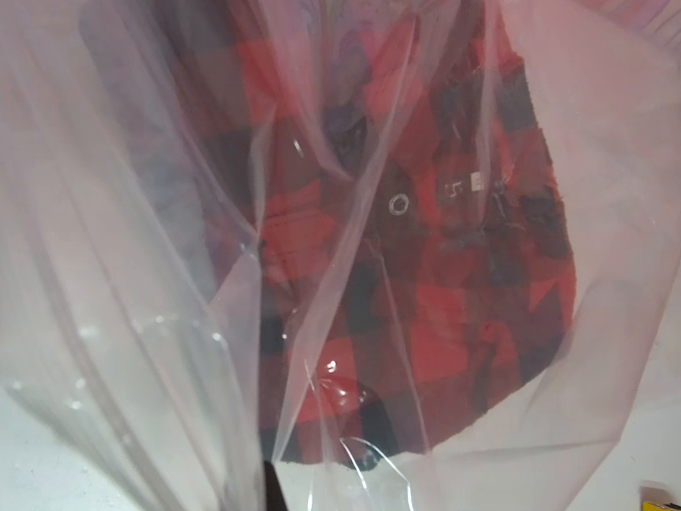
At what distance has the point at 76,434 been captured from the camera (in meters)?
0.20

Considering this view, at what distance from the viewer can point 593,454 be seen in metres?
0.43

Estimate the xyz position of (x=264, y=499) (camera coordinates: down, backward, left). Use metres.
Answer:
(0.047, -0.078, 0.016)

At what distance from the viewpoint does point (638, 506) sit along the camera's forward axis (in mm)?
448

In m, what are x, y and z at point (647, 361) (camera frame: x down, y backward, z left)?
(0.106, -0.492, -0.316)

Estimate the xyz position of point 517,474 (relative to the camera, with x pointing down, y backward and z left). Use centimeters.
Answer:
(17.9, -37.6, -14.8)

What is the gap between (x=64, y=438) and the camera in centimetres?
20.1

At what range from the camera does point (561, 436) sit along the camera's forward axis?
41.1cm

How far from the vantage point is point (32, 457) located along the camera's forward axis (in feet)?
0.63

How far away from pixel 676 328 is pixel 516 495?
29.8cm

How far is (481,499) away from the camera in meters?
0.35

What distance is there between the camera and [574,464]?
412 millimetres

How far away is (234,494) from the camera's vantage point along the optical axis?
0.08 metres
